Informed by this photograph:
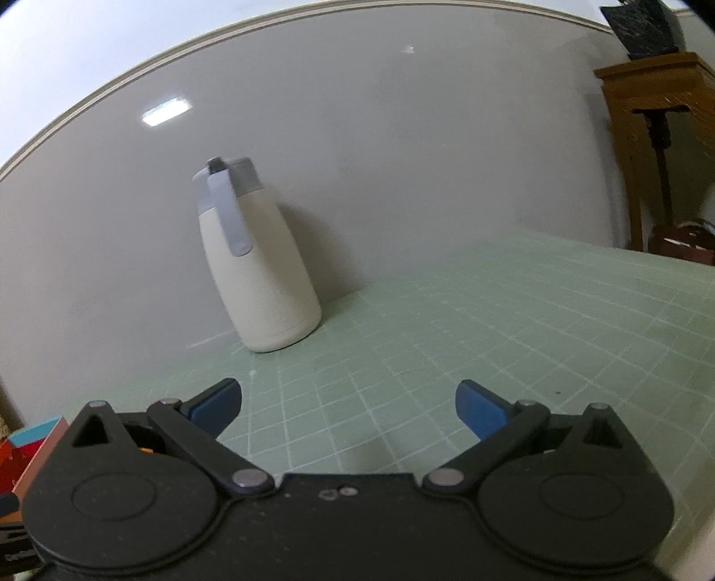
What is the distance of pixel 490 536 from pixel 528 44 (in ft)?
2.99

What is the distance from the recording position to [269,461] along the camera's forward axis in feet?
0.79

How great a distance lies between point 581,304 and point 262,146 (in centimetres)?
50.6

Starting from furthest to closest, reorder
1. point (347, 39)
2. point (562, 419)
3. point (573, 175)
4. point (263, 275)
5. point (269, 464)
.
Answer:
point (573, 175) > point (347, 39) > point (263, 275) > point (269, 464) > point (562, 419)

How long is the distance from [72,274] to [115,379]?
0.23 m

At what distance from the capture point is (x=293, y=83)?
472 millimetres

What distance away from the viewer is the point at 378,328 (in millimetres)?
407

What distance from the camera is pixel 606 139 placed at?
625mm

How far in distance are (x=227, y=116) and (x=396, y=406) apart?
1.666ft

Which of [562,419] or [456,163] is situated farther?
[456,163]

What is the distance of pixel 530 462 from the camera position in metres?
0.06

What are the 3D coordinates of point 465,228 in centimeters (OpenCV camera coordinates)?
(22.1, -14.3, 59.5)

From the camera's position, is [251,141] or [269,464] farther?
[251,141]

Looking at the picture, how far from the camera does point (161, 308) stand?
52.1 centimetres

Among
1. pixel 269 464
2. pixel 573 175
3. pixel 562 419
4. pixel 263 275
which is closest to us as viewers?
pixel 562 419

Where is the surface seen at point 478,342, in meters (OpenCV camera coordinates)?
(0.123, 0.037, 0.299)

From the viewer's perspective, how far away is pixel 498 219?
605 mm

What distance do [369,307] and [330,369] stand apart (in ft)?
0.49

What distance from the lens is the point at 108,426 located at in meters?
0.07

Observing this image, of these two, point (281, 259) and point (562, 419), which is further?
point (281, 259)

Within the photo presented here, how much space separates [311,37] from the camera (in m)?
0.45

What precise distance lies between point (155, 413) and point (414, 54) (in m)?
0.68

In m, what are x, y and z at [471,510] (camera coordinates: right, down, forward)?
(0.021, 0.036, 0.047)
